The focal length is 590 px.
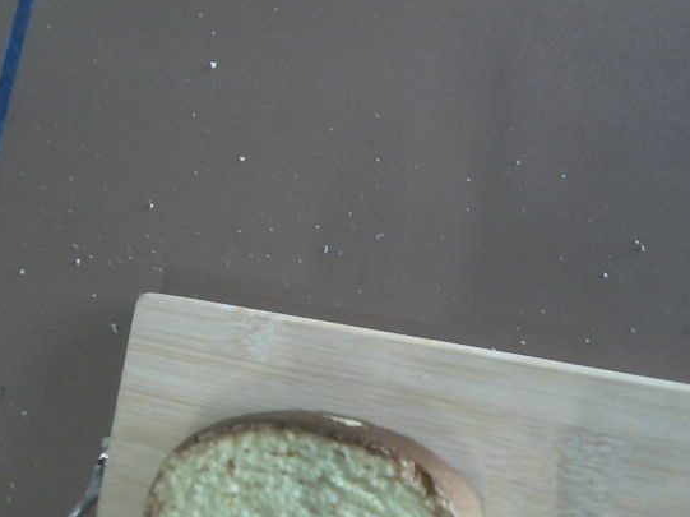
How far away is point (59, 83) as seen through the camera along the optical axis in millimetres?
271

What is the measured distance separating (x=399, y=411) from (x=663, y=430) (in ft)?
0.251

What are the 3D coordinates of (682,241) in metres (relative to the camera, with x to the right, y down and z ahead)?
(0.106, -0.005, 0.181)

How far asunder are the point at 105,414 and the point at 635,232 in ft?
0.691

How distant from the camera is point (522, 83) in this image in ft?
0.663

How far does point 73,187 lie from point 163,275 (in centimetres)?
6.3

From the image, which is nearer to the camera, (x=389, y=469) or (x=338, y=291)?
(x=389, y=469)

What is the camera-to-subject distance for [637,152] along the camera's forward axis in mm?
188

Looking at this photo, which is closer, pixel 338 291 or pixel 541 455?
pixel 541 455

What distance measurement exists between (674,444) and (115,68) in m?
0.256

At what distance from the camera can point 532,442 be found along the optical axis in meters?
0.174

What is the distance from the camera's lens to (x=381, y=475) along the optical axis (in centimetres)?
17.0

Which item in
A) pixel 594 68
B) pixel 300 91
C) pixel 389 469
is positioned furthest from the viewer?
pixel 300 91

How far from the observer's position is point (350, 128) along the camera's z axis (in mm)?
221

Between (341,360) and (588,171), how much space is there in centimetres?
10.3

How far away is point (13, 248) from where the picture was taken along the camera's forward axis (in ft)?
0.881

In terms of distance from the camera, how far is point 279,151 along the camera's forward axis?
230mm

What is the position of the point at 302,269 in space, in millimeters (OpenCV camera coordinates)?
(-16, 4, 221)

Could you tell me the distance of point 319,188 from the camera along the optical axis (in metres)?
0.223

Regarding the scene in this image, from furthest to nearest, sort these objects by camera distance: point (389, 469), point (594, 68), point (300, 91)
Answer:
point (300, 91)
point (594, 68)
point (389, 469)

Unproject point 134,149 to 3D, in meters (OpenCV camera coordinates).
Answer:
(-0.089, -0.046, 0.253)

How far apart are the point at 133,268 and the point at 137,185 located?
3.5 cm

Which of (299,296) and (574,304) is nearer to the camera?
(574,304)
